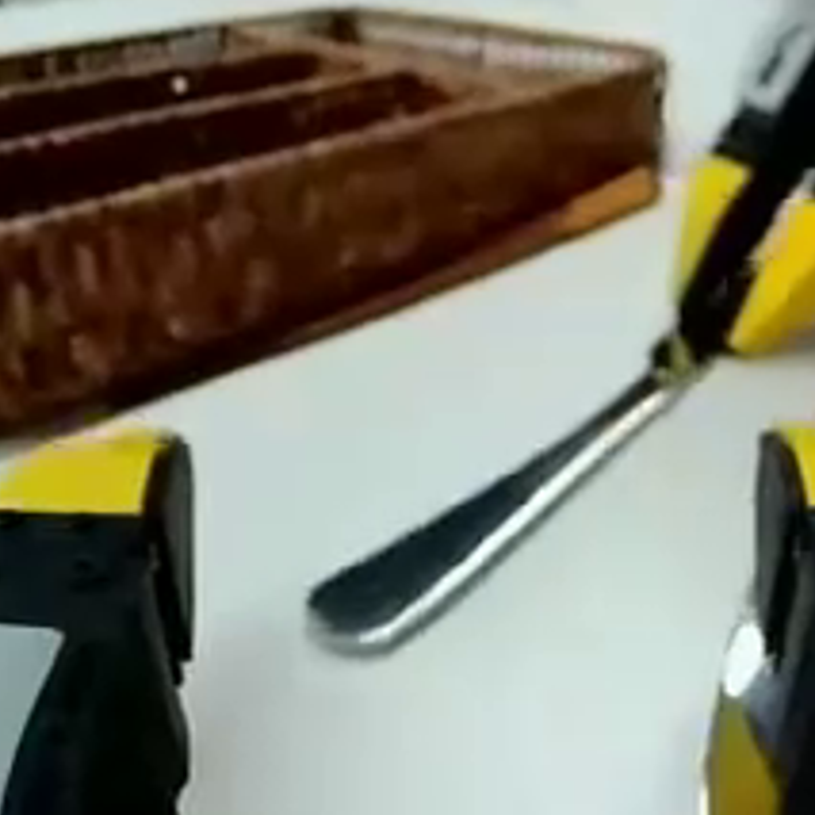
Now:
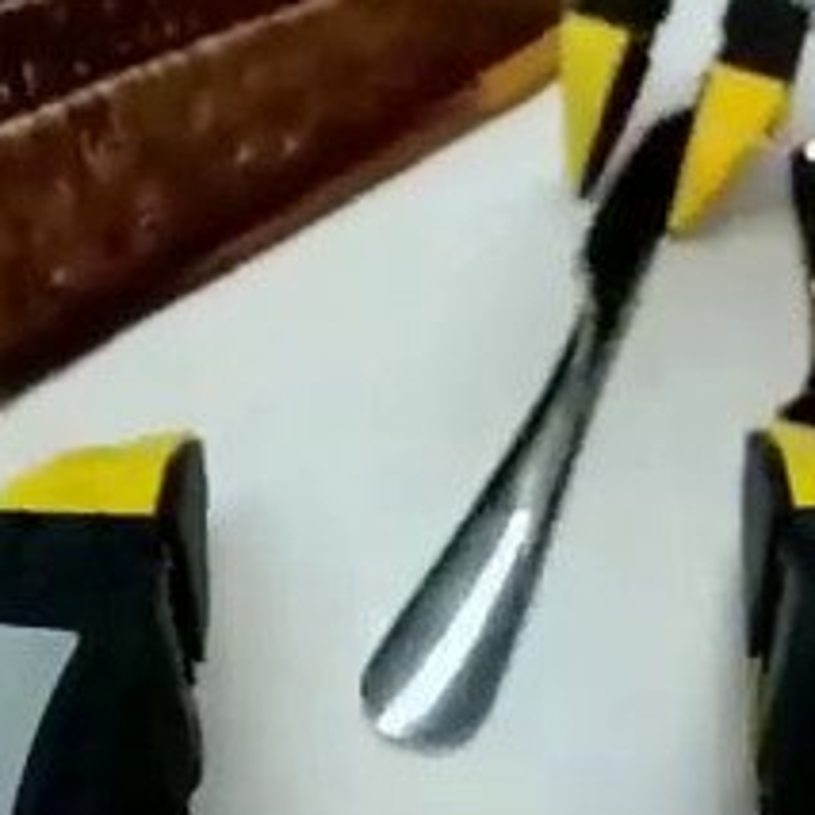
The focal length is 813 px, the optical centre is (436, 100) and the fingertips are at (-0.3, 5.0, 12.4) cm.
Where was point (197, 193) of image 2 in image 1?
[303, 278]
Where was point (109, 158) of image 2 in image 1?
[226, 232]
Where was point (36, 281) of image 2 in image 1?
[154, 327]
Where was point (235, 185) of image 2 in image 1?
[339, 278]
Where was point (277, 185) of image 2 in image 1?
[375, 281]
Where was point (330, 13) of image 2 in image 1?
[429, 134]
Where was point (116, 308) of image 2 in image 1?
[215, 359]
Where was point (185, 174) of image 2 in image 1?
[294, 260]
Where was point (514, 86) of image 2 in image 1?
[600, 212]
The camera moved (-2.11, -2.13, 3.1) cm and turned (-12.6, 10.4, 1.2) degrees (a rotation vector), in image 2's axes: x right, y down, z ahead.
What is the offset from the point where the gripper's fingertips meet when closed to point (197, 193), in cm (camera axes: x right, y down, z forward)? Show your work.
In image 1: (303, 278)
Lens distortion: small
Corrected for the turn = (303, 278) rotated by (12.6, -10.4, -1.2) degrees = (152, 104)
Parallax in y = 104 − 193 = -89 px
Pixels from centre = 104 − 100 = 4 px
Depth = (focal length × move down − pixels from centre × move ahead) / parallax = (813 × (-2.13) − 4 × 3.1) / (-89) = (-1731.69 − 12.4) / (-89) = -1744.09 / (-89) = 19.6 cm
Right of the camera ≈ -6.0 cm
Down from the camera ≈ 2.3 cm
From the fingertips = (right, down, depth) − fingertips = (-6.0, 2.3, 19.6) − (-0.3, 5.0, 12.4) = (-5.7, -2.7, 7.2) cm
Between the fingers? no
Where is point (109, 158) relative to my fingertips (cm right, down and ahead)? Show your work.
In image 1: (226, 232)
Lens distortion: large, but it has little effect on this depth
Corrected for the turn = (226, 232) rotated by (12.6, -10.4, -1.2) degrees = (63, 60)
Parallax in y = 60 − 158 = -98 px
Pixels from centre = 60 − 100 = -40 px
Depth = (focal length × move down − pixels from centre × move ahead) / parallax = (813 × (-2.13) − (-40) × 3.1) / (-98) = (-1731.69 − (-124)) / (-98) = -1607.69 / (-98) = 16.4 cm
Right of the camera ≈ -7.0 cm
Down from the camera ≈ 1.2 cm
From the fingertips = (right, down, depth) − fingertips = (-7.0, 1.2, 16.4) − (-0.3, 5.0, 12.4) = (-6.7, -3.8, 4.0) cm
Between the fingers? no
